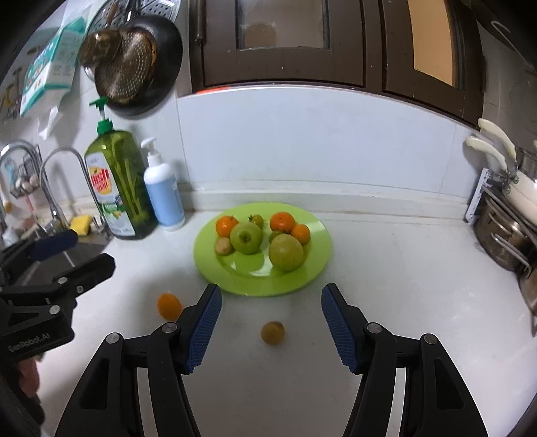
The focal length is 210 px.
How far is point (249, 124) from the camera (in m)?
0.342
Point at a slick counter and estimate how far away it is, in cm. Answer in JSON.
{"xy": [403, 286], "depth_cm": 26.5}
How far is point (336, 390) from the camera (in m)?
0.163
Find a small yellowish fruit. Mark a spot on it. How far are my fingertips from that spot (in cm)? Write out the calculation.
Where the fingertips would meet: at (273, 288), depth ≈ 12.9 cm
Small yellowish fruit: at (273, 332), depth ≈ 20.5 cm
Ahead = object depth − fingertip depth = 20.5 − 12.9 = 7.6 cm
Right of the fingertips ≈ 0.1 cm
Down from the fingertips ≈ 7.2 cm
Straight-line distance = √(ahead² + right² + down²) = √(7.6² + 0.1² + 7.2²) = 10.5 cm
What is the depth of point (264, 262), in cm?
31.2
